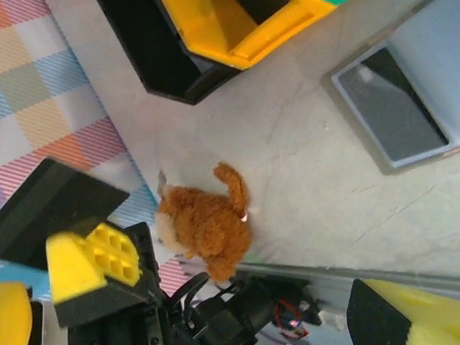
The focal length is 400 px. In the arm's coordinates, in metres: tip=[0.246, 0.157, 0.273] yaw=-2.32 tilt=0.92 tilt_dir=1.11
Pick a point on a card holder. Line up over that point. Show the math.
Card holder: pixel (457, 58)
Where the gripper would land: right of the image
Gap right in the image ≈ -0.038 m
Gap up in the image ≈ -0.034 m
Image right, in the arm's axes = (cos(yaw), sin(yaw)) = (cos(-2.32), sin(-2.32)) = (-0.681, -0.732)
Image up, in the arm's axes = (-sin(yaw), cos(yaw)) = (0.732, -0.681)
Move = gap right × image right + gap up × image up = -0.038 × (-0.681, -0.732) + (-0.034) × (0.732, -0.681) = (0.001, 0.051) m
Goal = tip + move = (0.246, 0.157) + (0.001, 0.051) = (0.247, 0.208) m
Length of the move = √(0.001² + 0.051²) = 0.051 m
Already lined up (within 0.02 m)? 0.051 ≥ 0.02, so no
